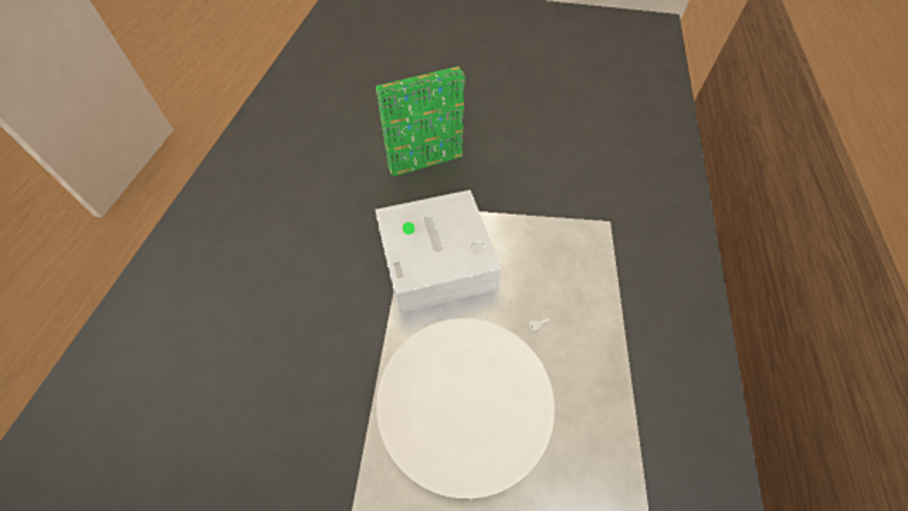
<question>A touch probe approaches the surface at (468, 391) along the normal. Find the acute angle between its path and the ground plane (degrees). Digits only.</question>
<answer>90</answer>
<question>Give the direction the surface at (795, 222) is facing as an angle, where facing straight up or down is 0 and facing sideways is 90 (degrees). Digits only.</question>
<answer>90</answer>
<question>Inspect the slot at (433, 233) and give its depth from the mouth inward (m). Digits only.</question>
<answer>0.005</answer>
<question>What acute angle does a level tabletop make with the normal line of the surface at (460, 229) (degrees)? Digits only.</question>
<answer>90</answer>
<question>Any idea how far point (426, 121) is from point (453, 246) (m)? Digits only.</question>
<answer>0.279</answer>
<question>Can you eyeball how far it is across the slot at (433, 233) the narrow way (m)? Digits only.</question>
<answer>0.018</answer>
